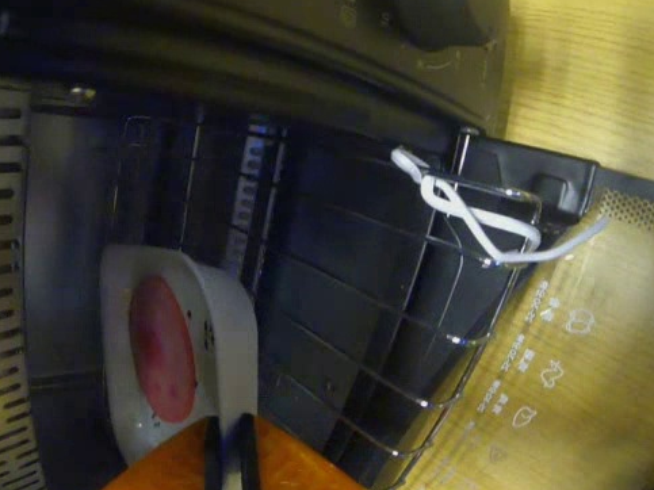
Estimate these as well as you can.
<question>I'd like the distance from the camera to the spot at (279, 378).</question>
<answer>Somewhere near 20.7 centimeters.</answer>
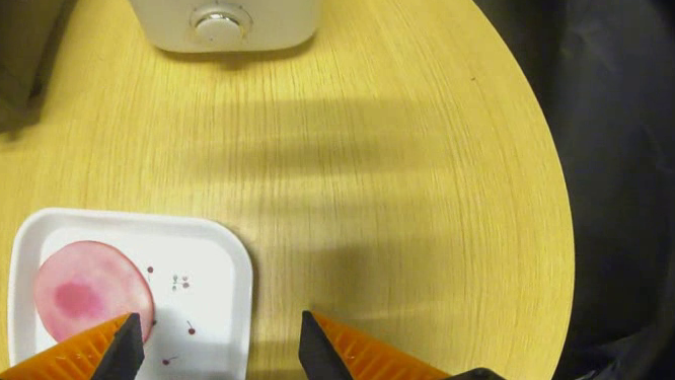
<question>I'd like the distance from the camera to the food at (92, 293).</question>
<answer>Somewhere near 13.3 centimeters.</answer>
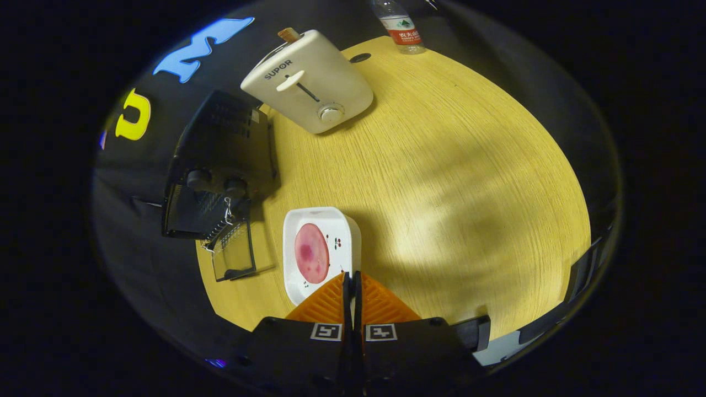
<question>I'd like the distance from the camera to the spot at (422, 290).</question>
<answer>Somewhere near 15.8 centimeters.</answer>
